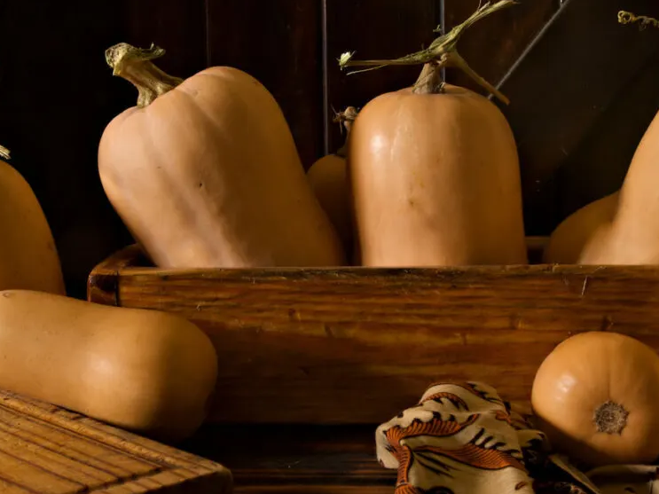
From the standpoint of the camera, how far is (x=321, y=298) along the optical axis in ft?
1.95

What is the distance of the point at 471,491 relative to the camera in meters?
0.45

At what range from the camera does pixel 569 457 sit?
52 cm

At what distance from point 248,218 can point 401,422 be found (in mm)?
236

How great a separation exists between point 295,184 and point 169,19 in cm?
34

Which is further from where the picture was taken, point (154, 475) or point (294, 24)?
point (294, 24)

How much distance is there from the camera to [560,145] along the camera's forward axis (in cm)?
89

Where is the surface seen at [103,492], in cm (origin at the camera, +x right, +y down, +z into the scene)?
(-12, 13, 41)

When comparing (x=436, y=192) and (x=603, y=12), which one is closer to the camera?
(x=436, y=192)

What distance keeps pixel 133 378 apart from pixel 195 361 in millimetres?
43

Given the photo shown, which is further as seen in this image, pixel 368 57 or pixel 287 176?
pixel 368 57

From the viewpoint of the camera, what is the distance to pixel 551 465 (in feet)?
1.62

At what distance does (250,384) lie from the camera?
2.03ft

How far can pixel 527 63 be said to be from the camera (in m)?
0.89

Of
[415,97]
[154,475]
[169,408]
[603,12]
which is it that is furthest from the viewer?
[603,12]

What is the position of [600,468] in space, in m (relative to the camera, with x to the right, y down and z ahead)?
(0.18, 0.15, 0.50)

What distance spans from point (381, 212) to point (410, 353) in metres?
0.12

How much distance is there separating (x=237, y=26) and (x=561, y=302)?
0.53 meters

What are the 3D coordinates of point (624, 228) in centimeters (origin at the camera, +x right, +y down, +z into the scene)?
(26, -2, 65)

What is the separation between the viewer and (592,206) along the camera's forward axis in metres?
0.73

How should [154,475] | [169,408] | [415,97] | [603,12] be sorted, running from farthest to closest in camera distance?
1. [603,12]
2. [415,97]
3. [169,408]
4. [154,475]

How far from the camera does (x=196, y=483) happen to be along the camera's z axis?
42cm

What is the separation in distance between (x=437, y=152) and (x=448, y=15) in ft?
1.11
